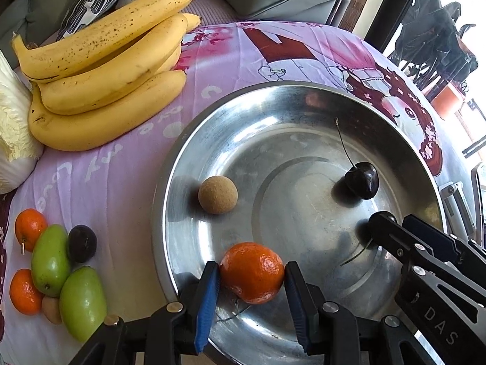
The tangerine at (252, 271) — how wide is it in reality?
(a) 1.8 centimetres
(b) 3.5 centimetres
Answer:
b
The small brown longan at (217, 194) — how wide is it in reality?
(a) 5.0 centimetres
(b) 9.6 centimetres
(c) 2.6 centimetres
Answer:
c
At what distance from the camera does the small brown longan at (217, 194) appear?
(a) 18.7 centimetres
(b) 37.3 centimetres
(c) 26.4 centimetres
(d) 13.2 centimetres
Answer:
d
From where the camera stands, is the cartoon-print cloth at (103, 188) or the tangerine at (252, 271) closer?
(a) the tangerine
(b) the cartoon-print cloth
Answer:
a
